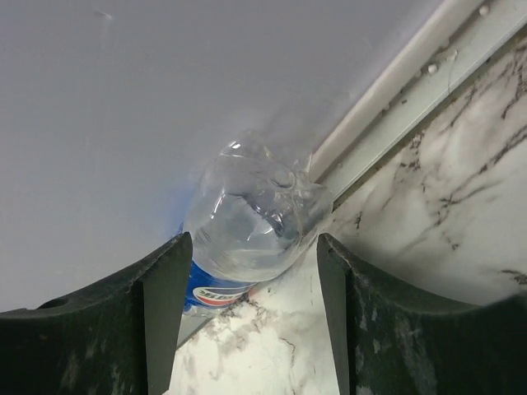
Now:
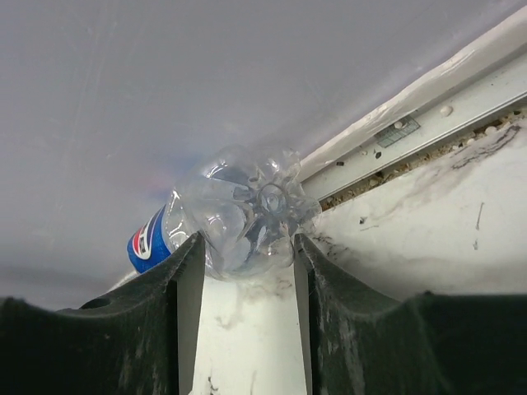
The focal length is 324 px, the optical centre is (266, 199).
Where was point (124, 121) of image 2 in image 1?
[111, 250]
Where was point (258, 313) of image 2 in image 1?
[230, 364]
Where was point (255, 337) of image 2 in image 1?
[231, 382]
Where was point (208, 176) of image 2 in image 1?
hidden
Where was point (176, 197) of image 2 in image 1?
hidden
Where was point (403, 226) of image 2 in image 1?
[286, 293]
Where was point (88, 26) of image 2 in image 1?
[76, 215]
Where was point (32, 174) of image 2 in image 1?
[57, 291]
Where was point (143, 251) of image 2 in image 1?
hidden
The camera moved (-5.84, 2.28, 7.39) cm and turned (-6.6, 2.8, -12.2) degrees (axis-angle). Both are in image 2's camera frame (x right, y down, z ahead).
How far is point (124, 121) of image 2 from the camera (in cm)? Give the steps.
Same point in image 1: (111, 250)
Lens distortion: small
With the camera's turn undone = (111, 250) rotated by (6.6, -2.8, 12.2) degrees = (89, 177)
Disparity in y = 177 - 121 = 56 px
Pixels from centre = 177 - 199 = -22 px
Depth = (focal length * move down - pixels from centre * move ahead) / disparity = (324 * 2.28 - (-22) * 7.39) / 56 = (738.72 - (-162.58)) / 56 = 901.3 / 56 = 16.1 cm
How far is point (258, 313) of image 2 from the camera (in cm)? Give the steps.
Same point in image 1: (230, 364)
Lens distortion: small
With the camera's turn undone = (230, 364) rotated by (6.6, -2.8, 12.2) degrees = (187, 309)
Disparity in x = 187 - 258 = -71 px
Pixels from centre = 187 - 266 = -79 px
Depth = (focal length * move right - pixels from centre * move ahead) / disparity = (324 * (-5.84) - (-79) * 7.39) / (-71) = (-1892.16 - (-583.81)) / (-71) = -1308.35 / (-71) = 18.4 cm
